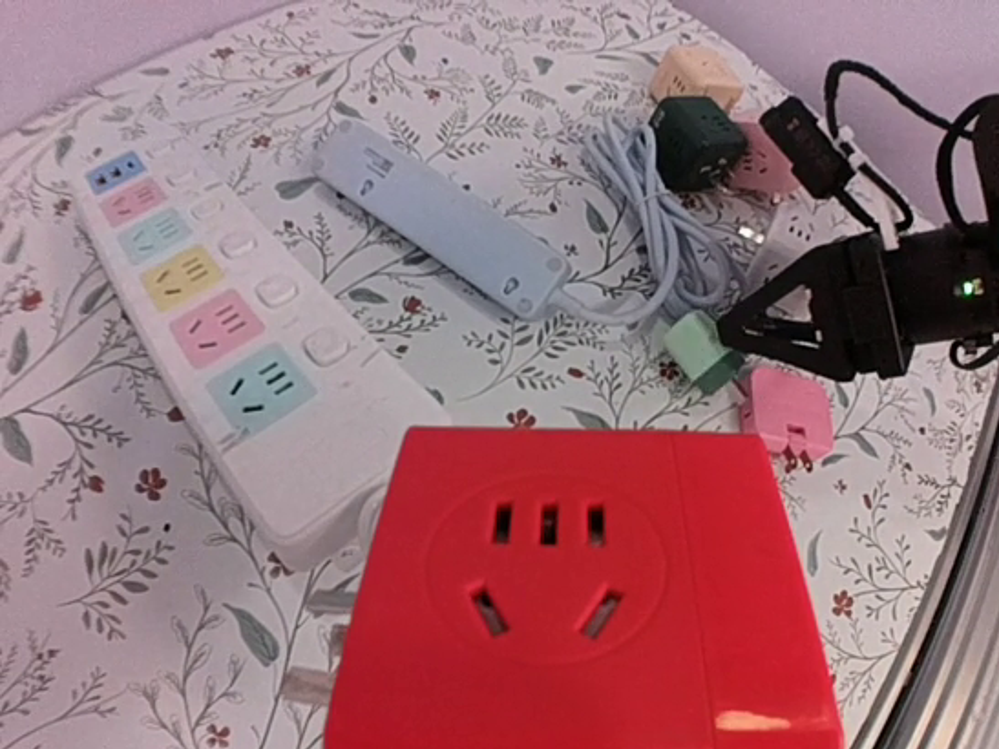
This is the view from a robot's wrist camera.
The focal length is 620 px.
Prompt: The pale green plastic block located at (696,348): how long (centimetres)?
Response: It comes to about 4.8cm.

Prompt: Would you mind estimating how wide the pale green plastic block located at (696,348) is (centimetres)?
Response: Something like 2.8cm.

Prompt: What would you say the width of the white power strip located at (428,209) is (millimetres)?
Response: Close to 40mm.

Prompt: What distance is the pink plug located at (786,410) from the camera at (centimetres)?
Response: Estimated at 38.3cm.

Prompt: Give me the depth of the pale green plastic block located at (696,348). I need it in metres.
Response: Roughly 0.346m.

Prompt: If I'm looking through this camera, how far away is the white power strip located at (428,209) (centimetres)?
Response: Depth: 33.2cm.

